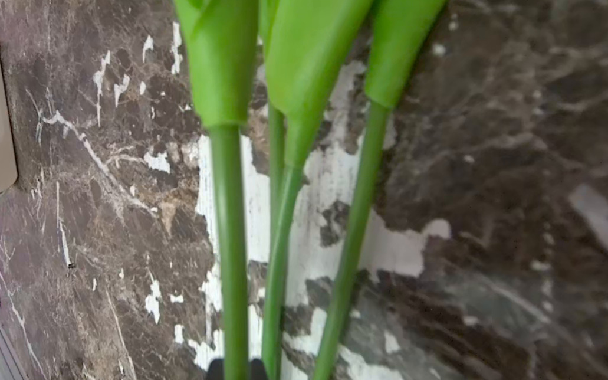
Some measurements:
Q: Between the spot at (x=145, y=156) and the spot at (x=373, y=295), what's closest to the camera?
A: spot at (x=373, y=295)
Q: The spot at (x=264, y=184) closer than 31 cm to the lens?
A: Yes
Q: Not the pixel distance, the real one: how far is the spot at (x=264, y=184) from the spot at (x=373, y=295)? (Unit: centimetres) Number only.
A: 4.7
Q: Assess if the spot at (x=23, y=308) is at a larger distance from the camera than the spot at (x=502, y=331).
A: Yes
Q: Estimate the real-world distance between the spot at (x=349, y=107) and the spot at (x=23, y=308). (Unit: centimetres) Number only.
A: 45.2
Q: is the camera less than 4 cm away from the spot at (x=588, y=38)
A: No
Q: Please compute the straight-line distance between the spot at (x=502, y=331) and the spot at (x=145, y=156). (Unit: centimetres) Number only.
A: 15.4
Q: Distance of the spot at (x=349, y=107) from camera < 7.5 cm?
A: No
